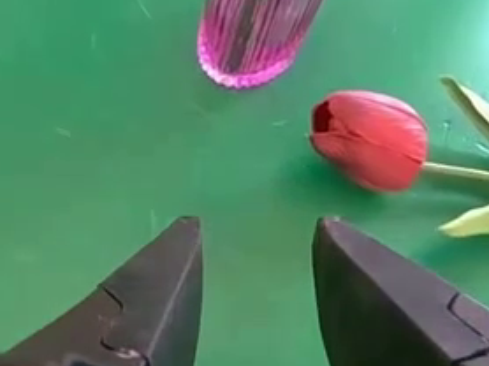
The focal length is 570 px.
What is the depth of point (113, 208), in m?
0.223
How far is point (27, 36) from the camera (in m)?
0.259
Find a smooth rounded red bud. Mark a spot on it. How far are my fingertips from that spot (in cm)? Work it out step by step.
Where the fingertips would meet: pixel (241, 244), depth ≈ 11.0 cm
Smooth rounded red bud: pixel (370, 139), depth ≈ 21.9 cm
Forward = object depth − fingertip depth = 21.9 − 11.0 = 10.9 cm
Right of the fingertips ≈ 6.0 cm
Down from the fingertips ≈ -2.1 cm
Distance = √(forward² + right² + down²) = √(10.9² + 6.0² + (-2.1)²) = 12.6 cm
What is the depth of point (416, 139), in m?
0.223
